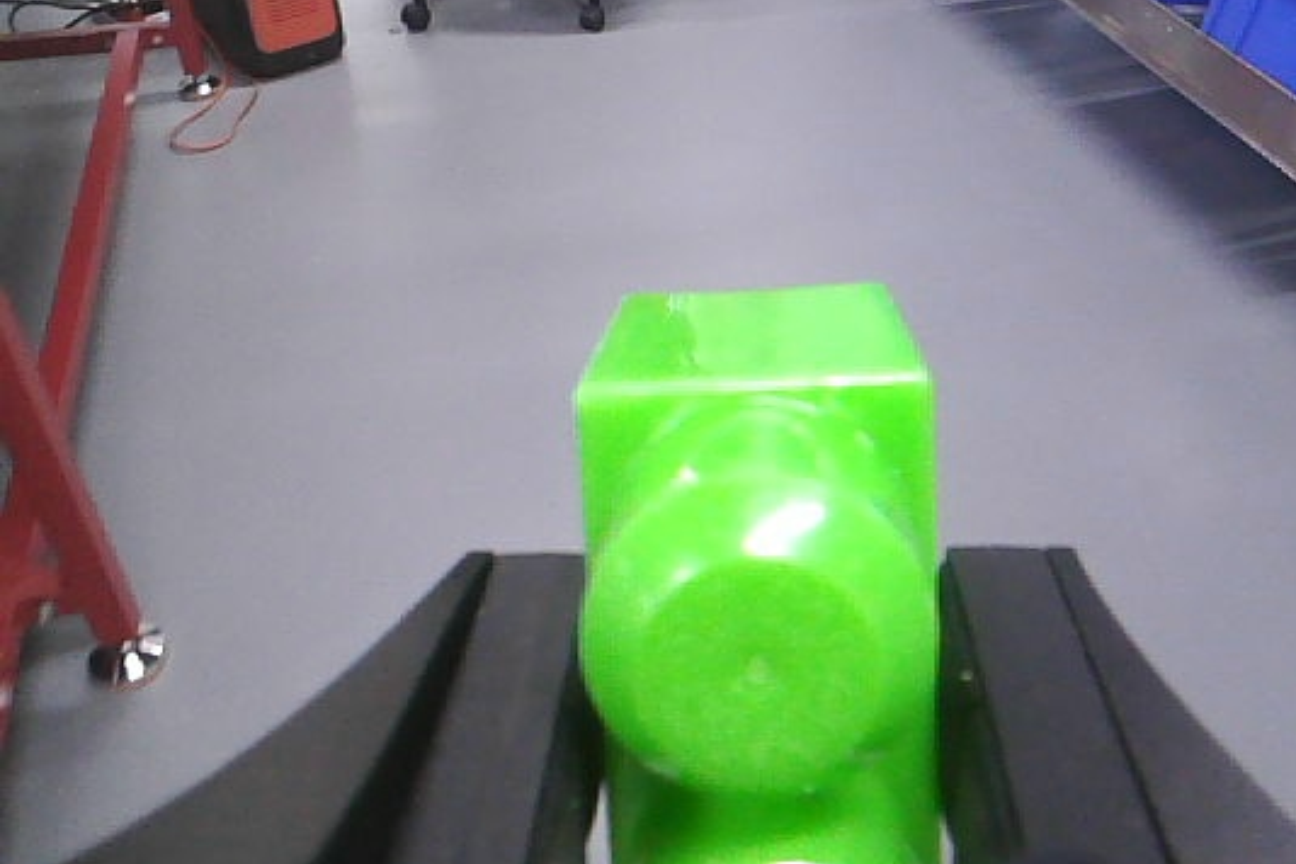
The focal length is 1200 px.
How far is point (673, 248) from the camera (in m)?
1.930
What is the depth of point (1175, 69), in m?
1.868
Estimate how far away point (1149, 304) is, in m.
1.865
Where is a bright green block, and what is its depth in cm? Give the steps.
Position in the image: (756, 464)
Endpoints: (580, 613), (937, 602)
Span in the image = sqrt((937 - 580)^2 + (613 - 602)^2) = 357 px
Real span: about 2.7 cm
Distance from the camera = focal length * real span / span in the image = 1200 * 2.7 / 357 = 9.1 cm
